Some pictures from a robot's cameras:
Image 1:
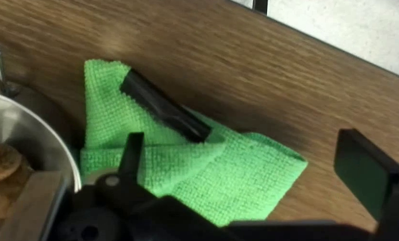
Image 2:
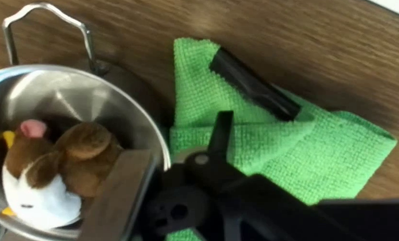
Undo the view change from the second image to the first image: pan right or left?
left
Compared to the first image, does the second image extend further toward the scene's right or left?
left
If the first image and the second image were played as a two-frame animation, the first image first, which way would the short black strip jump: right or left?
right
